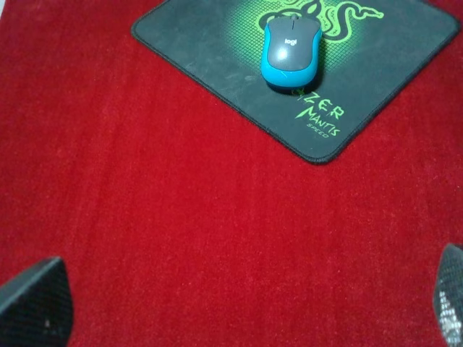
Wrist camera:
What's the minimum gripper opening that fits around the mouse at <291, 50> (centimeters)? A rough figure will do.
around 5 cm
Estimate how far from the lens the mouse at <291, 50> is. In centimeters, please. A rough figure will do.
around 42 cm
